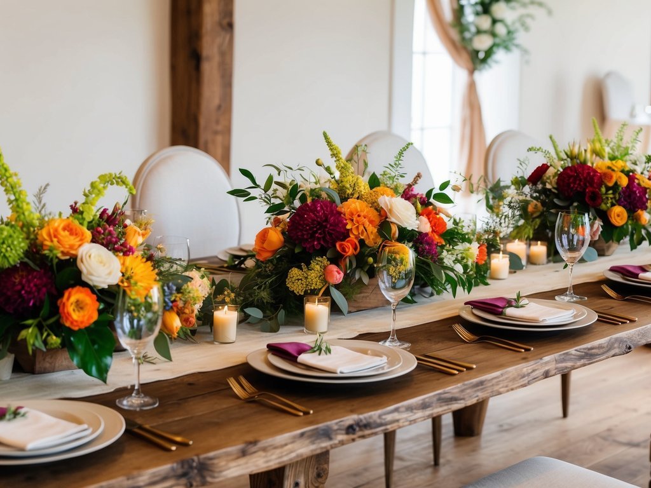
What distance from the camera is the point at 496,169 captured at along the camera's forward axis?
339 cm

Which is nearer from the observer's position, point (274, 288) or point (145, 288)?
point (145, 288)

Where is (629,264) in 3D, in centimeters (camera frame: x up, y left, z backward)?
(-5, -80, -239)

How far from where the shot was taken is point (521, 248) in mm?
2283

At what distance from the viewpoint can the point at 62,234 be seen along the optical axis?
4.17 ft

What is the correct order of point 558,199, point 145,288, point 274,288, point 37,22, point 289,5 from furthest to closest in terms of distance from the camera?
point 289,5 → point 37,22 → point 558,199 → point 274,288 → point 145,288

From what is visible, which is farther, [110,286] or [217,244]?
[217,244]

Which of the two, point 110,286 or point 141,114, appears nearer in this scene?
point 110,286

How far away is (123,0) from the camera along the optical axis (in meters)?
3.76

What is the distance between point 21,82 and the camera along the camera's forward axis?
353 cm

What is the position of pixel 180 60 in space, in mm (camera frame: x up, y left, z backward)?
(801, 629, -3925)

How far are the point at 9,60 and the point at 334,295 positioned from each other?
2326mm

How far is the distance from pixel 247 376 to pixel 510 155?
89.9 inches

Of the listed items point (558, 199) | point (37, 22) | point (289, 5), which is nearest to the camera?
point (558, 199)

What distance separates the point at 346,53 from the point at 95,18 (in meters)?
1.49

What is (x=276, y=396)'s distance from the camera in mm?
1259

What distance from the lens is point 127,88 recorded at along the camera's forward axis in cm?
387

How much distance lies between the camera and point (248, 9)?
4.26 m

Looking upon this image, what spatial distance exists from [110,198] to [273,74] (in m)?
1.08

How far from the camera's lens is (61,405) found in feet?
3.79

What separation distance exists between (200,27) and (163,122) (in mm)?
484

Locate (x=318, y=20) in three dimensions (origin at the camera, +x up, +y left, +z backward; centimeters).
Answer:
(114, 4, -459)

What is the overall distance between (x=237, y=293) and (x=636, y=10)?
6.65 meters
